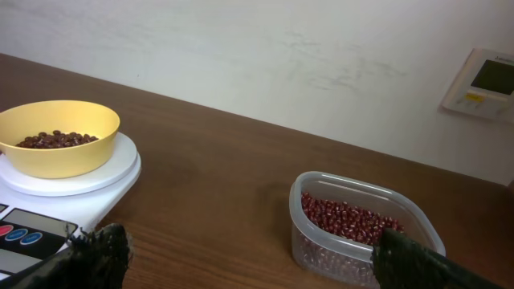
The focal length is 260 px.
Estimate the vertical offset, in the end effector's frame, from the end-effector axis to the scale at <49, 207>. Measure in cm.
In gripper coordinates, the vertical correction needed to align with the scale at <49, 207> is 10 centimetres down.
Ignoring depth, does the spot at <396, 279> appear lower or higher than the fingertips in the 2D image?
In the 2D image, the spot at <396, 279> appears lower than the fingertips.
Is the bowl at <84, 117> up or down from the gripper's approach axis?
For pointing at the bowl at <84, 117>, the required vertical shift in the end effector's frame is down.
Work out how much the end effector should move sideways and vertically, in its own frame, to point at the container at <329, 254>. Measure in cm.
It's 7 centimetres to the right and 14 centimetres down in the gripper's frame.
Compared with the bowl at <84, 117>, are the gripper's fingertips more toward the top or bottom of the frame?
The gripper's fingertips are closer to the bottom edge than the bowl at <84, 117>.
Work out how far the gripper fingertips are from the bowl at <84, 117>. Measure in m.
The bowl at <84, 117> is 0.34 metres away.
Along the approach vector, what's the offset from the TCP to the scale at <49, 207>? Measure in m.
0.14 metres or so.
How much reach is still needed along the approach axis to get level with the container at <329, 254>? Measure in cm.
12 centimetres.
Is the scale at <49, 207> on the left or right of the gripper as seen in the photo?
Confirmed: left.
